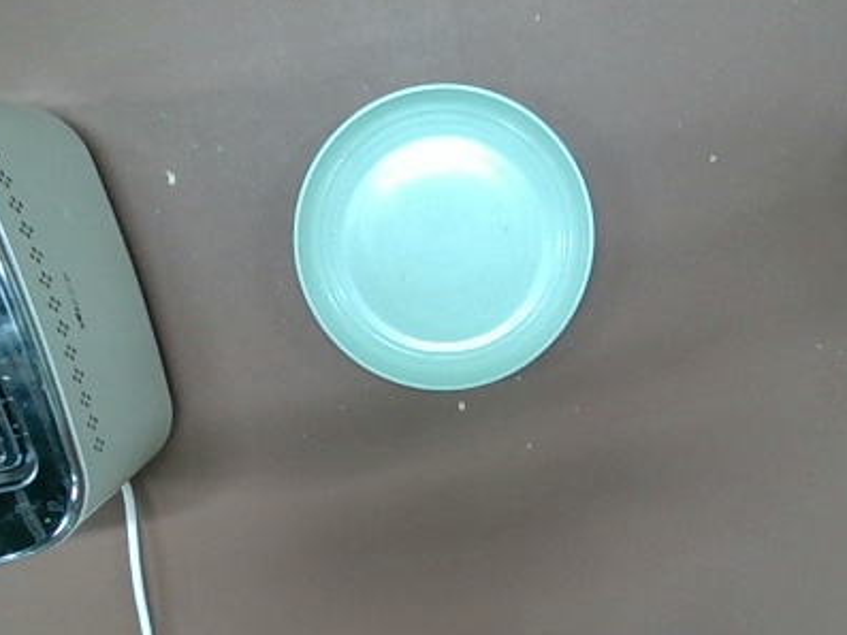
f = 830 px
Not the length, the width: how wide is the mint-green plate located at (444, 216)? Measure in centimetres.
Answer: roughly 19.9 cm
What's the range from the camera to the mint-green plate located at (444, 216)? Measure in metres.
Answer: roughly 0.559 m
